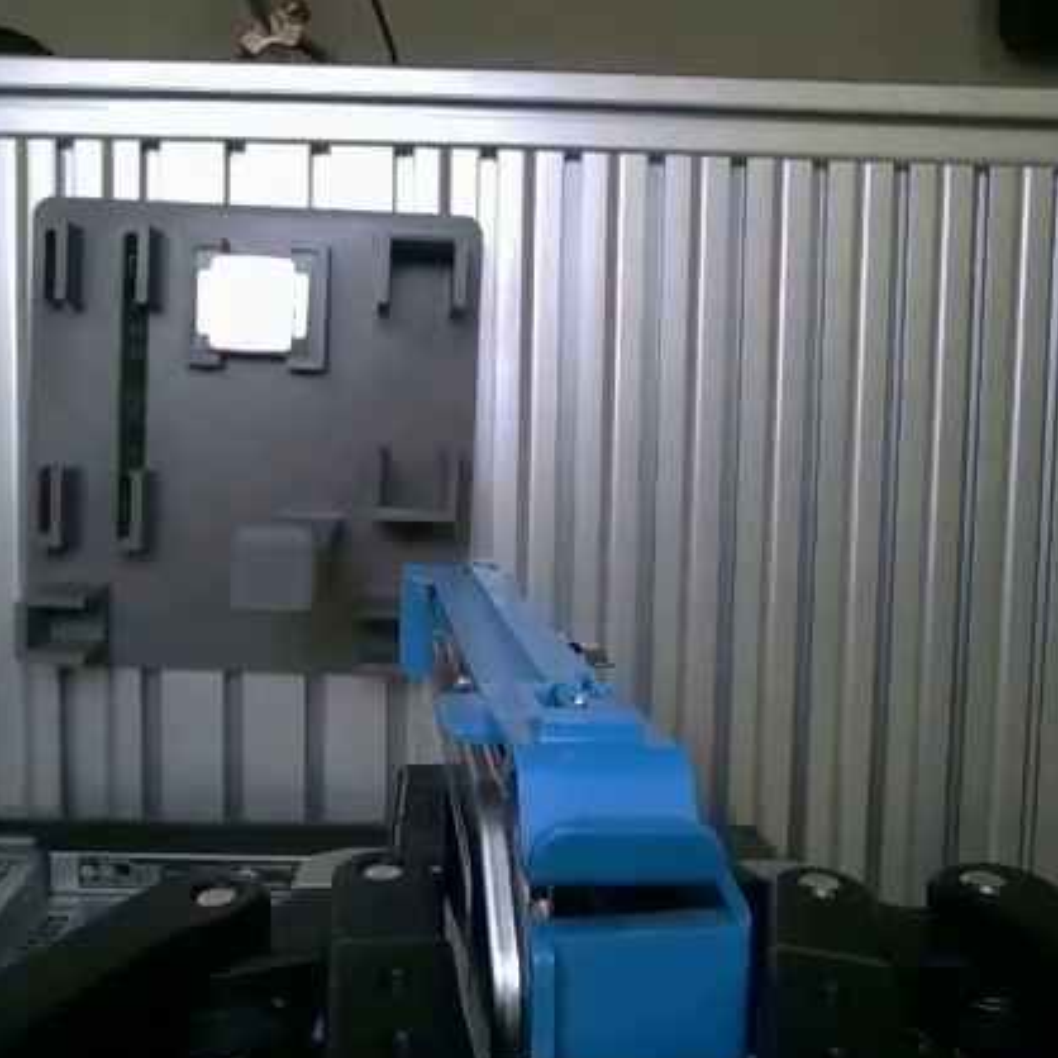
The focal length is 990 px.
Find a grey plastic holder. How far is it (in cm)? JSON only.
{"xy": [256, 378], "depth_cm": 46.0}
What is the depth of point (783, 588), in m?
0.483
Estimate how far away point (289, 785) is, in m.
0.478
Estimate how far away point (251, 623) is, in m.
0.468
